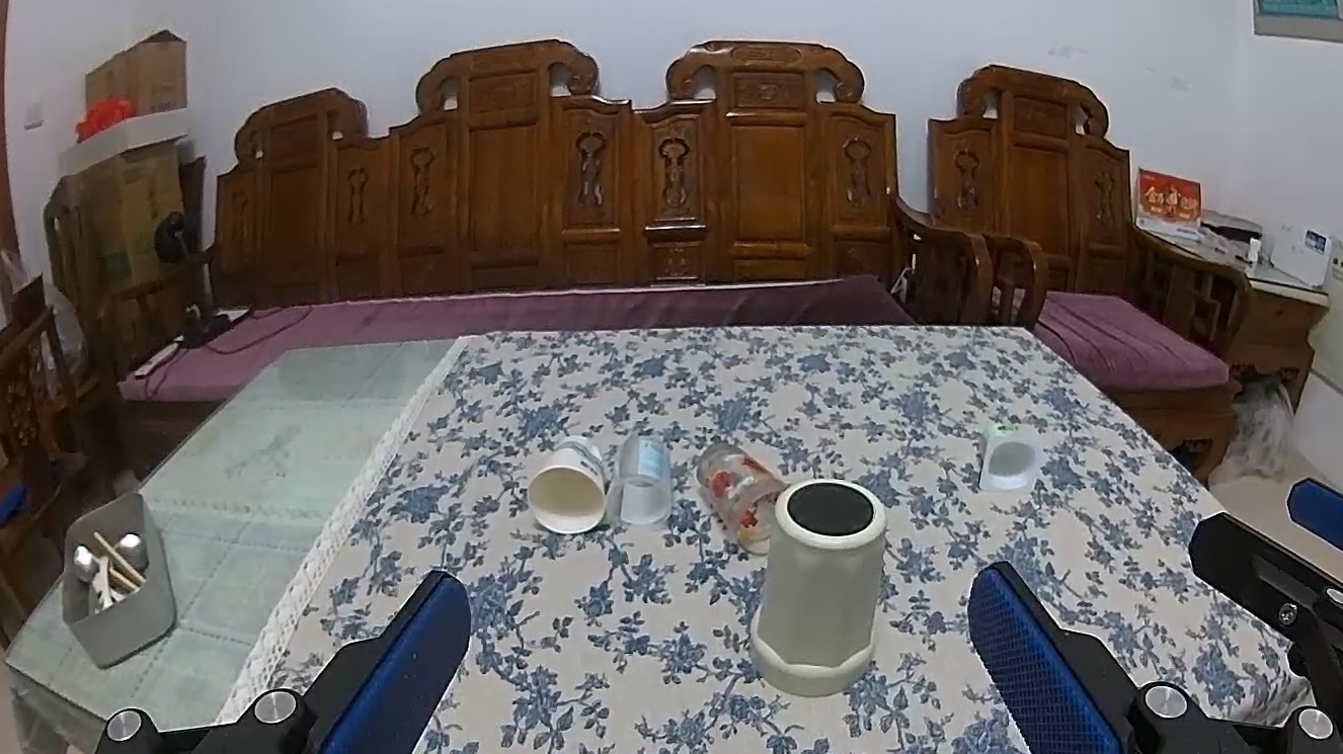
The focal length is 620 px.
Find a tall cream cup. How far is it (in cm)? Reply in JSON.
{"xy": [818, 589], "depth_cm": 35.4}
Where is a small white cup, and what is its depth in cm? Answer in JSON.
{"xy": [1007, 457], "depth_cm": 59.4}
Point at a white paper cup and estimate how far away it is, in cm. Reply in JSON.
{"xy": [572, 484], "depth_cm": 53.8}
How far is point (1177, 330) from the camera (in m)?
1.379
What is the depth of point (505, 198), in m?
1.548
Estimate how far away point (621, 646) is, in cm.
42.8
